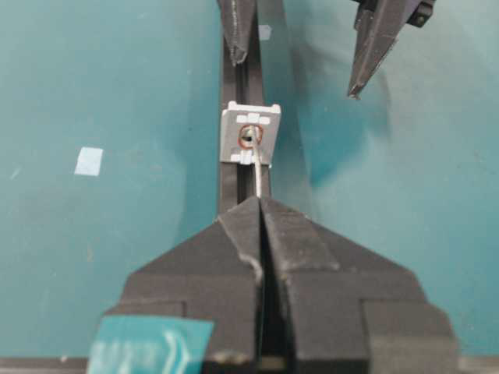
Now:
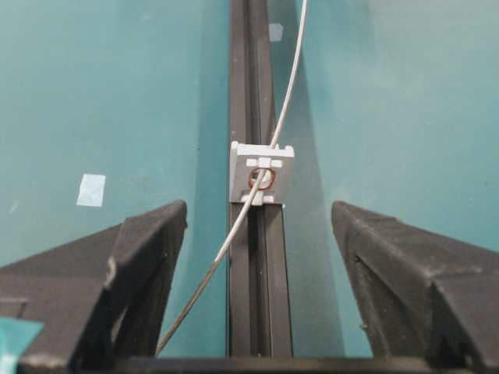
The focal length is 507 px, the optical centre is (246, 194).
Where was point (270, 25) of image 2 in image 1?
[260, 26]
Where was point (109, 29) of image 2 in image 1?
[107, 23]
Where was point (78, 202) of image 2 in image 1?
[75, 172]
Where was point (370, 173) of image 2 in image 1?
[352, 153]
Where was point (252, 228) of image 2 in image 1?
[240, 184]
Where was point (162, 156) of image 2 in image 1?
[156, 133]
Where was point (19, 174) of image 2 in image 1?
[20, 146]
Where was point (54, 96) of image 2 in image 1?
[55, 79]
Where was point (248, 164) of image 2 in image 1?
[238, 120]
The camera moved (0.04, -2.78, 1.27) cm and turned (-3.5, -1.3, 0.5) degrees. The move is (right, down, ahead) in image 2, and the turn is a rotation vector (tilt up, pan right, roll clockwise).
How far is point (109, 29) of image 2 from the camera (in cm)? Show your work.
In image 1: (107, 23)
Lens distortion: small
With the camera's turn undone = (107, 23) rotated by (3.5, 1.3, -0.5) degrees = (115, -10)
Disparity in y = -10 − 29 = -39 px
Pixels from centre = -10 − 194 = -204 px
Depth = (focal length × move down − pixels from centre × move ahead) ÷ disparity = (507 × (-2.78) − (-204) × 1.27) ÷ (-39) = (-1409.46 − (-259.08)) ÷ (-39) = -1150.38 ÷ (-39) = 29.5 cm
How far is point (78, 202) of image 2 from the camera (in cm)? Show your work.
In image 1: (75, 172)
Lens distortion: small
With the camera's turn undone = (75, 172) rotated by (3.5, 1.3, -0.5) degrees = (87, 143)
Disparity in y = 143 − 202 = -59 px
Pixels from centre = 143 − 194 = -51 px
Depth = (focal length × move down − pixels from centre × move ahead) ÷ disparity = (507 × (-2.78) − (-51) × 1.27) ÷ (-59) = (-1409.46 − (-64.77)) ÷ (-59) = -1344.69 ÷ (-59) = 22.8 cm
